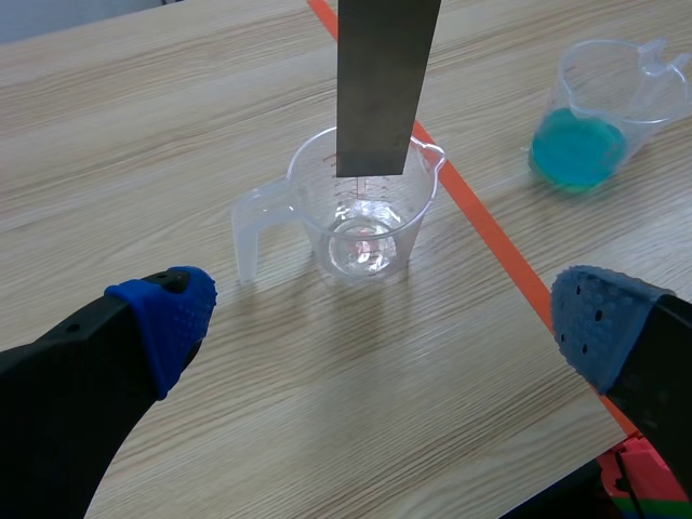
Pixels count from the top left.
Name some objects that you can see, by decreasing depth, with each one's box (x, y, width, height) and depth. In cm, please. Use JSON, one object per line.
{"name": "clear plastic measuring cup", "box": [529, 39, 163, 151], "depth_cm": 34.7}
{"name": "clear plastic measuring cup", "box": [232, 128, 213, 155], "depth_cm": 34.3}
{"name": "orange tape strip", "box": [308, 0, 330, 436], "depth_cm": 33.8}

